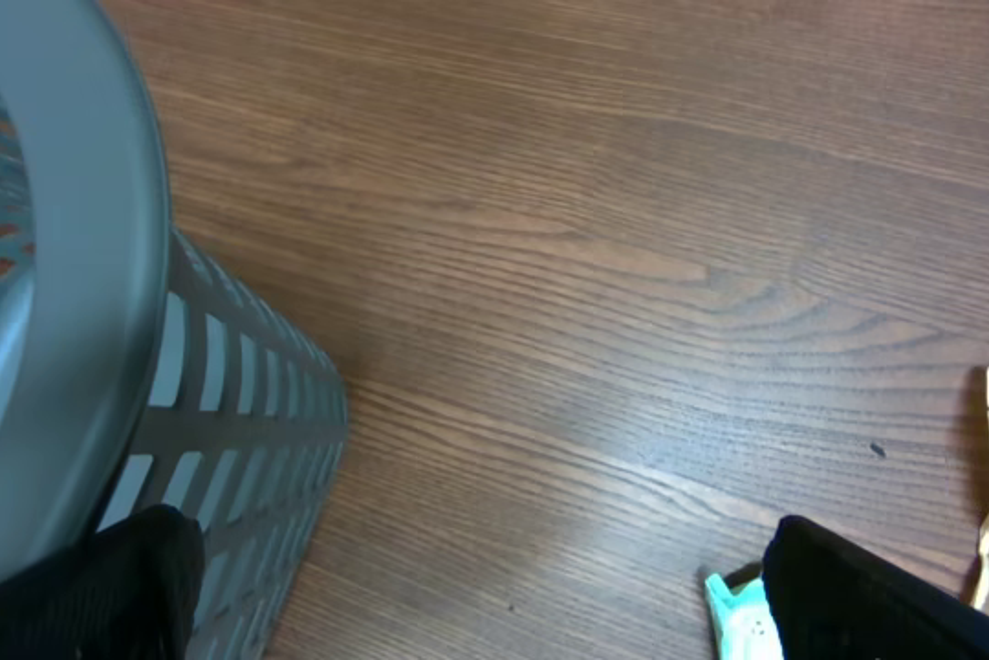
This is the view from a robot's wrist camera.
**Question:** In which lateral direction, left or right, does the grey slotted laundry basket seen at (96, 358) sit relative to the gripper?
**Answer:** Left.

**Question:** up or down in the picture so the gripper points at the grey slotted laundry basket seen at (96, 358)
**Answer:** Up.

